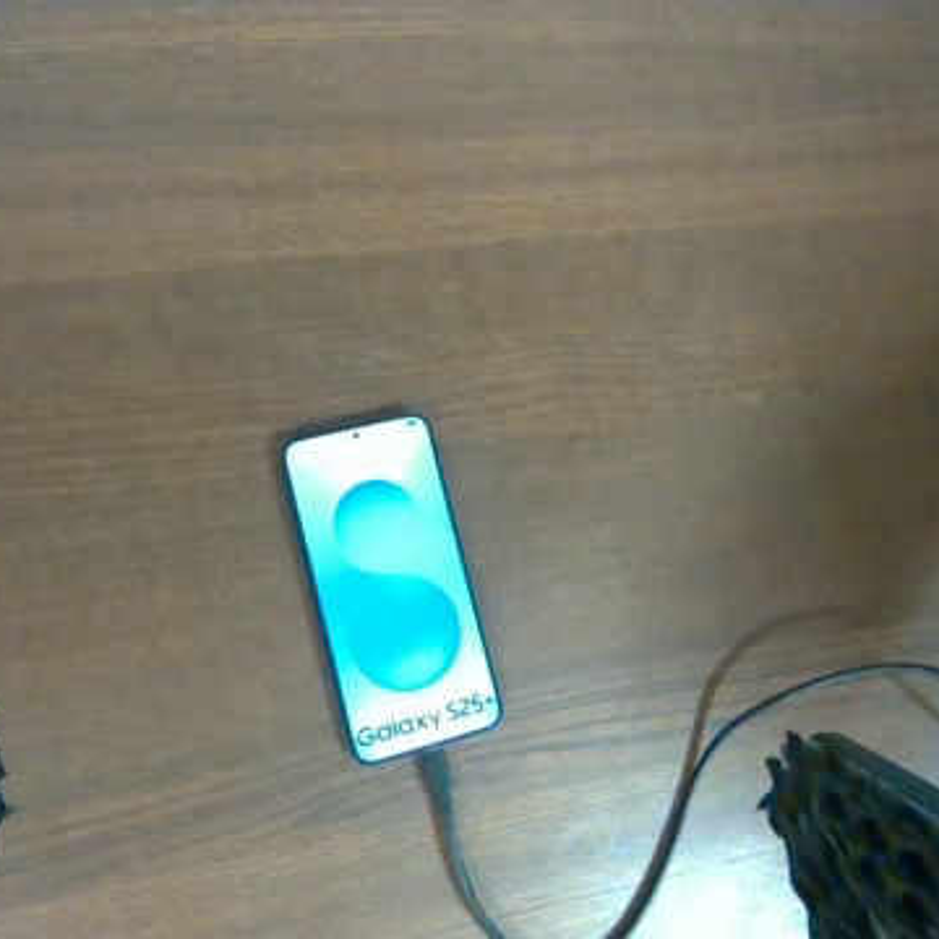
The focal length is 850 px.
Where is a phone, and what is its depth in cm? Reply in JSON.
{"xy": [363, 470], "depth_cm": 41.3}
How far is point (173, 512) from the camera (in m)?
0.40
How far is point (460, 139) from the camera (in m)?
0.46
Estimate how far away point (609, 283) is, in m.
0.47
